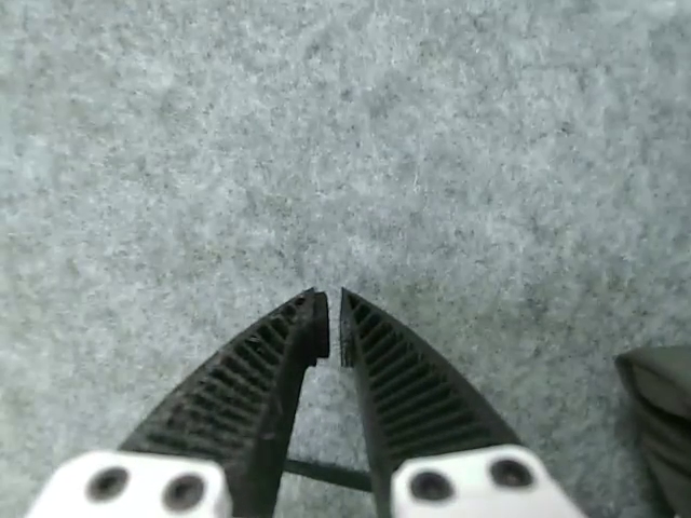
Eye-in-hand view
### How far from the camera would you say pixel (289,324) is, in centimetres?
Roughly 11.6 centimetres

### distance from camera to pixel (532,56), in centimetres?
Roughly 13.8 centimetres

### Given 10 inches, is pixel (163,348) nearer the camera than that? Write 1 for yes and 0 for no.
1

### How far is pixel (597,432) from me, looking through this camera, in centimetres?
Roughly 13.7 centimetres

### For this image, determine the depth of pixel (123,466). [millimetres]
Roughly 76 millimetres

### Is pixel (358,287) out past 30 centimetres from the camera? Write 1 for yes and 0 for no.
0

